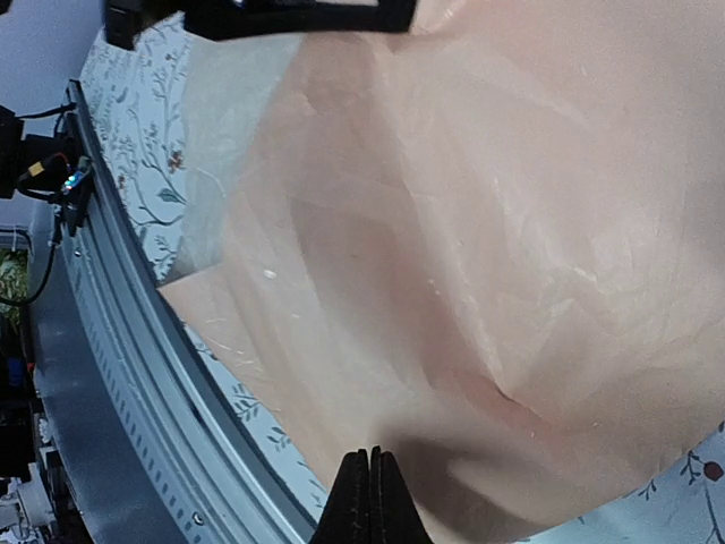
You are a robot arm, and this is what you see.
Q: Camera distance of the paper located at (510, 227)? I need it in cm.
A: 10.3 centimeters
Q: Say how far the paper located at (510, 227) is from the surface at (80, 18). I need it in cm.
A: 65.0 centimeters
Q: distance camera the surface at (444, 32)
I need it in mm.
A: 115 millimeters
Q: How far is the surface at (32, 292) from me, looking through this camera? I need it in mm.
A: 506 millimeters
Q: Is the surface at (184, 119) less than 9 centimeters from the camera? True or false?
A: False
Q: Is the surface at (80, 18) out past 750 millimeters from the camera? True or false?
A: False
